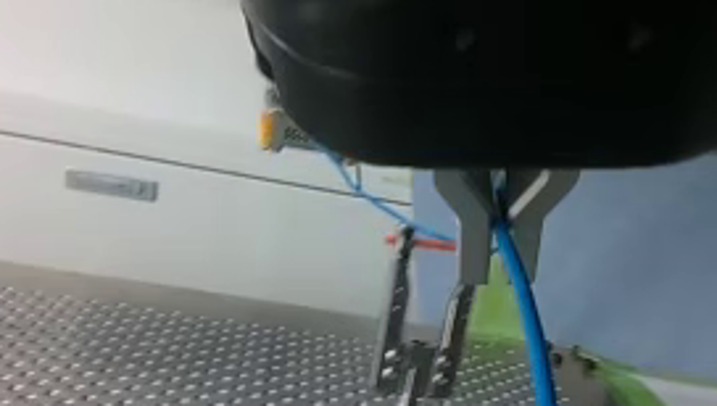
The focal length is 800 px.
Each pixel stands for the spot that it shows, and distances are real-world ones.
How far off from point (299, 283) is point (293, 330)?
1.674ft

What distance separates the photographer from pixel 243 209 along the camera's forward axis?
1.139m

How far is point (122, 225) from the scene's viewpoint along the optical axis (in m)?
1.133

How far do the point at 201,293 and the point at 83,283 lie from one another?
9.2cm

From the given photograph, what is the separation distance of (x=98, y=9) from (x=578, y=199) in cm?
81.3

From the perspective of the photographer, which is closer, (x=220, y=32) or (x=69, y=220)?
(x=69, y=220)

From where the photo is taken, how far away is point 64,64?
1.345m

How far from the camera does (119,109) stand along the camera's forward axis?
4.472 ft

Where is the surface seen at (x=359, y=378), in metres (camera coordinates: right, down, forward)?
(0.001, 0.125, 0.568)

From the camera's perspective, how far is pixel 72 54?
1.344 m

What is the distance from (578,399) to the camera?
60.2cm

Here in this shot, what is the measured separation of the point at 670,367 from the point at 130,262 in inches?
28.48

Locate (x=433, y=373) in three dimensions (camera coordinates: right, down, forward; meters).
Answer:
(0.028, 0.063, 0.295)

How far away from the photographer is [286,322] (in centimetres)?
65.7

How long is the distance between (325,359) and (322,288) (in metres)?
0.561

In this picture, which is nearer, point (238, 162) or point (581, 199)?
point (581, 199)

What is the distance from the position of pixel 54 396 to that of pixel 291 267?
2.238 feet

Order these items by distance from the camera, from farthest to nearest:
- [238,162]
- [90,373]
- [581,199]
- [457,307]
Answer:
[238,162], [581,199], [90,373], [457,307]

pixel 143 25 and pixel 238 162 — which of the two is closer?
pixel 238 162

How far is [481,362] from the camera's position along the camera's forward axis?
2.112 ft

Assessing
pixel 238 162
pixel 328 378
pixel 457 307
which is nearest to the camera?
pixel 457 307

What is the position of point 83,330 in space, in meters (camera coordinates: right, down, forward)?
(-0.188, 0.089, 0.570)

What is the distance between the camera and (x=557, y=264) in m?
0.990
